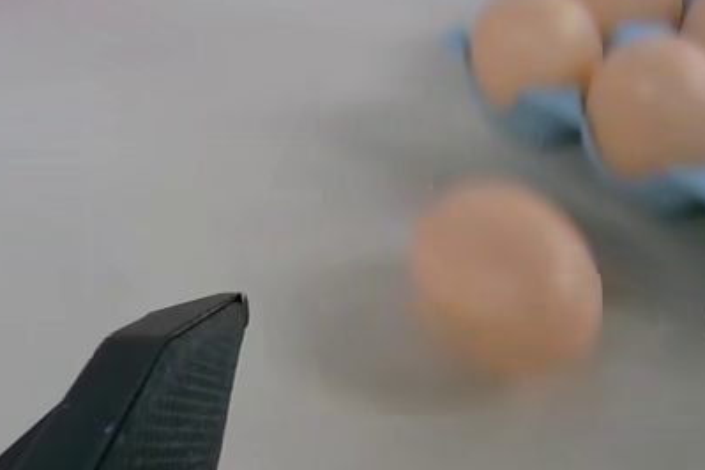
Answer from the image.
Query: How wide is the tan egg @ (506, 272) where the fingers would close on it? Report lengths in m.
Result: 0.04
